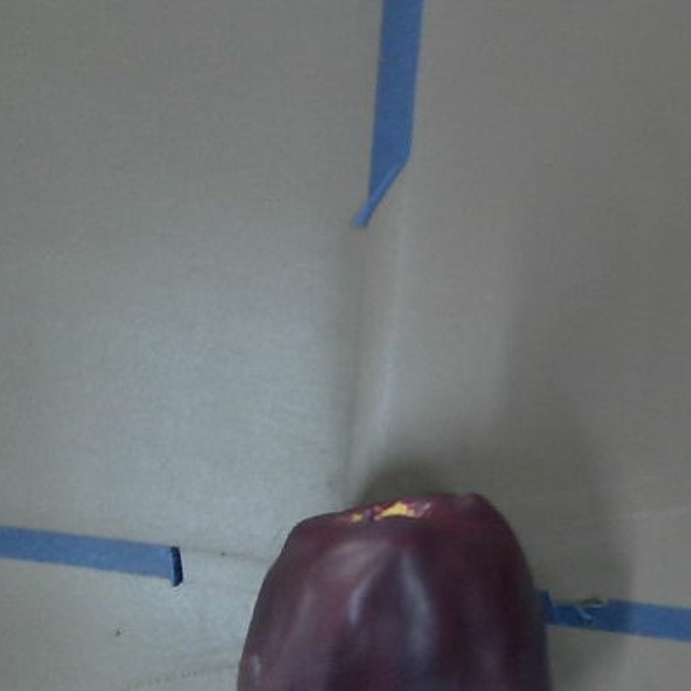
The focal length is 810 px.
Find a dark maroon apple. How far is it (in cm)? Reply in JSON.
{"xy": [396, 634], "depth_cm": 18.5}
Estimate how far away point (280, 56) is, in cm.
20.3
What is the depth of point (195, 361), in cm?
22.0
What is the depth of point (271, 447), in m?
0.223
